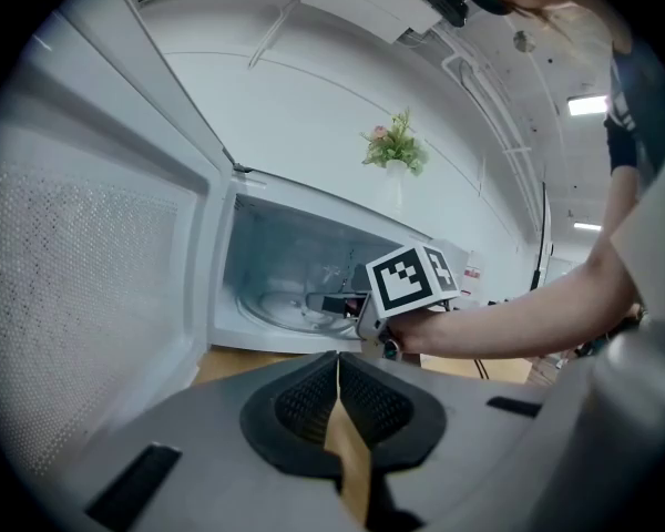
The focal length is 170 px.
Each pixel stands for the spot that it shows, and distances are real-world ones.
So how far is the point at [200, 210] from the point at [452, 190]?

205 cm

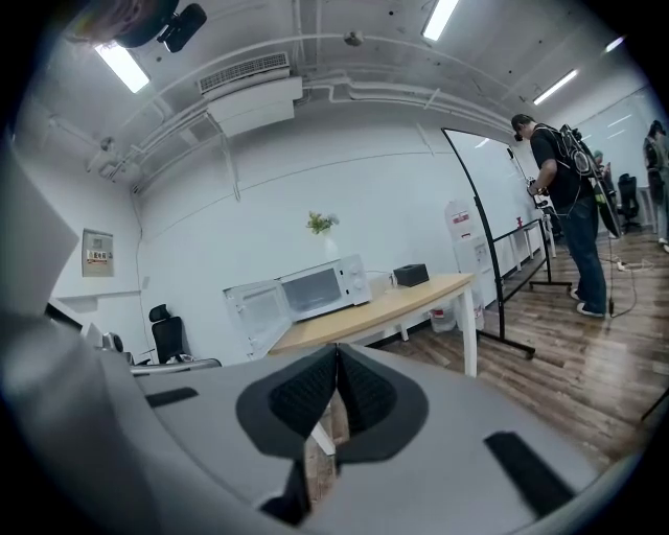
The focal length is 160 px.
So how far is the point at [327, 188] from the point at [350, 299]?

136 cm

